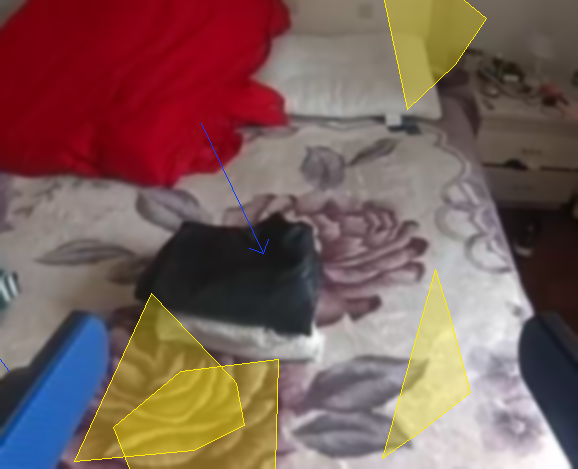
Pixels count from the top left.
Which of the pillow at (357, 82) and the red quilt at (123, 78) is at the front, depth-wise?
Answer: red quilt
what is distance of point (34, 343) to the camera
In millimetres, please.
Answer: 827
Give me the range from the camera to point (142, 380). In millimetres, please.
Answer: 795
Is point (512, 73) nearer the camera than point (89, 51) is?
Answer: no
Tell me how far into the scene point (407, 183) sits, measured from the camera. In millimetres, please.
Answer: 1181
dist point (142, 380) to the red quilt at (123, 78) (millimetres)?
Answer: 743
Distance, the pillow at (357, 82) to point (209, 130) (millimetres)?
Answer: 471
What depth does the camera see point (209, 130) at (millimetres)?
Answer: 1214
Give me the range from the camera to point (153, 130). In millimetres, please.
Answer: 1120
